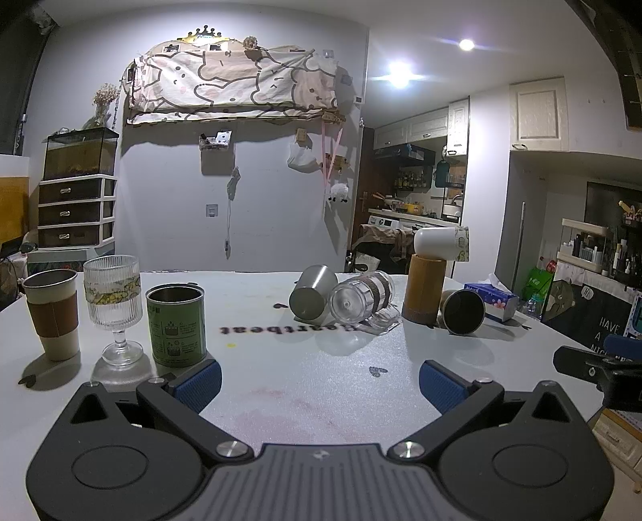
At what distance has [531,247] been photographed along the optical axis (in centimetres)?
176.3

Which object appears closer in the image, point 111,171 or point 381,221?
point 111,171

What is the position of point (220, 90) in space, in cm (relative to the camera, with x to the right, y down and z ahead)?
(-42.8, -87.2, 102.5)

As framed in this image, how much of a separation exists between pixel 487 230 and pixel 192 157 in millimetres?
1829

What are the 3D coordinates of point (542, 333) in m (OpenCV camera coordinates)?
(0.483, 0.089, 0.517)

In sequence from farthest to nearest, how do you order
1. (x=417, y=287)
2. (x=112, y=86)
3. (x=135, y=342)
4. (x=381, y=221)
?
(x=381, y=221), (x=112, y=86), (x=417, y=287), (x=135, y=342)

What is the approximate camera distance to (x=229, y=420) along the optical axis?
0.825 ft

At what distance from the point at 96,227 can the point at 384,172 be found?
3351 millimetres

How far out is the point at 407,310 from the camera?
0.547m

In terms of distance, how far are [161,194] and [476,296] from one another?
125.0cm

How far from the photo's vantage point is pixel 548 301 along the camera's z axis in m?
1.412

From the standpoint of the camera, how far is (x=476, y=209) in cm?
188.3

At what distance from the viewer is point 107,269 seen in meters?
0.261

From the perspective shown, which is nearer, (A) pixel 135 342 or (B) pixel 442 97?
(A) pixel 135 342

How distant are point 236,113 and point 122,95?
0.571 meters

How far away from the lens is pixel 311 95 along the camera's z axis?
3.724ft

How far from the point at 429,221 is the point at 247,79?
1913 mm

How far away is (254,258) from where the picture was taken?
134.6 centimetres

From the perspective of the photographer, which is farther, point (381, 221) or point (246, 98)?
point (381, 221)

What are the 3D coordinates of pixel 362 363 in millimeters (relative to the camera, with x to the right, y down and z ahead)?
(55, 92, 382)

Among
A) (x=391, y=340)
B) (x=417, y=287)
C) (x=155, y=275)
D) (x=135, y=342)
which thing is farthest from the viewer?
(x=155, y=275)

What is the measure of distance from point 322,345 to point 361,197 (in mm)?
3405

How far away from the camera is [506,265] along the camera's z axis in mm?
1739
